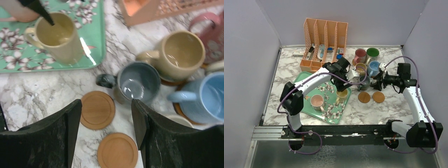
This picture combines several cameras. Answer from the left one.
the tan cup at x=182, y=52 left/right of gripper	right
lateral gap from the jaws to the grey-blue cup at x=137, y=82 (cm)	right 6.8
remaining stroke from the jaw tips to the tan cup at x=182, y=52 (cm)	17.8
forward TCP travel left to the grey-blue cup at x=137, y=82 (cm)	13.5
lateral correction for the blue cup at x=210, y=97	right
remaining stroke from the jaw tips to the blue cup at x=210, y=97 (cm)	9.7
